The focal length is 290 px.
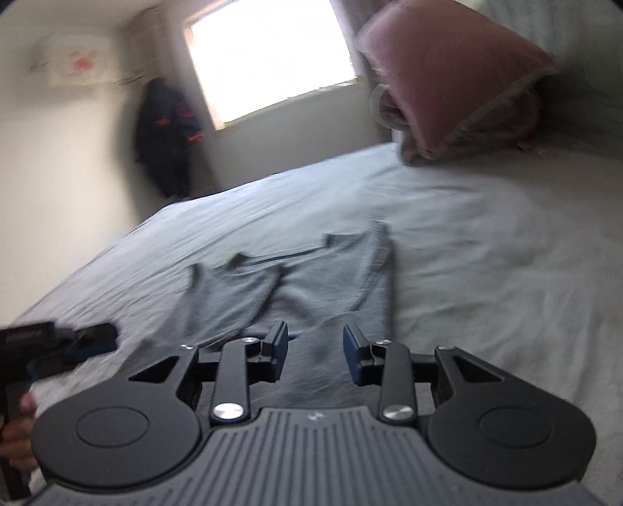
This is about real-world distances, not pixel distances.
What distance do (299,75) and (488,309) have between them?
8.708 ft

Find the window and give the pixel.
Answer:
[269,58]

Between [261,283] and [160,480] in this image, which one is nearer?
[160,480]

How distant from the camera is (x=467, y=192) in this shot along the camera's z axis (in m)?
0.428

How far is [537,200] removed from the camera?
31.9 centimetres

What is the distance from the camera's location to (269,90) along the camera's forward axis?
7.604 feet

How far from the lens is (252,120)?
92.33 inches

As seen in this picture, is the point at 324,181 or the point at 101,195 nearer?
the point at 324,181

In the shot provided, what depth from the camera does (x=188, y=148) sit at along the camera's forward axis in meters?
2.333

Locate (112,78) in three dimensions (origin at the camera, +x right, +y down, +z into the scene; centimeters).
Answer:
(-184.8, -165.4, 173.5)

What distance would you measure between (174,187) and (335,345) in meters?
2.564

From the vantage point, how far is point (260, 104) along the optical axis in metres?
2.388

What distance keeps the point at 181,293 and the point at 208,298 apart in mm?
101

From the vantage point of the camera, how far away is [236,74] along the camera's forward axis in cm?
226.9

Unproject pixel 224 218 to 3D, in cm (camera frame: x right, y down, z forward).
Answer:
(-28.4, -12.9, 85.2)

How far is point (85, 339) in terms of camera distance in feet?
0.573

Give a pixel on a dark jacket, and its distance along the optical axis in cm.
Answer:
(168, 132), 213.5 cm

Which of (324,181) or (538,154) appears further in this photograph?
(324,181)

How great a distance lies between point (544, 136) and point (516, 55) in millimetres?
302
